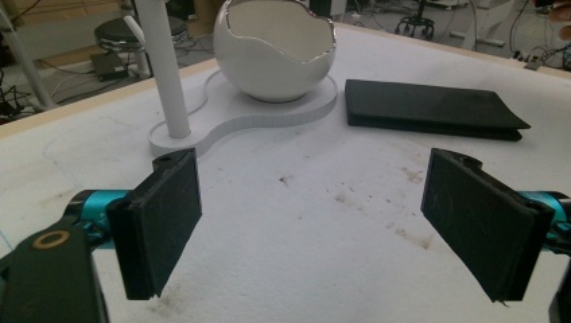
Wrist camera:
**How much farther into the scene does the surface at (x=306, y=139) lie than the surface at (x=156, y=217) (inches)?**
9.2 inches

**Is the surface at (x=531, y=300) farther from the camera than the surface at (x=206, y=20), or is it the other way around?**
the surface at (x=206, y=20)

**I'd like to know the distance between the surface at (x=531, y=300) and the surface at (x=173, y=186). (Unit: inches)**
8.6 inches

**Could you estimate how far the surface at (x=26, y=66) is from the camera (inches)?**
53.0 inches

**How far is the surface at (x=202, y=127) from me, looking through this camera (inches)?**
11.5 inches

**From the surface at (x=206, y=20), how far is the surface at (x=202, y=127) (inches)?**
107.2 inches

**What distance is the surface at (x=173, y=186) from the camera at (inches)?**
3.1 inches

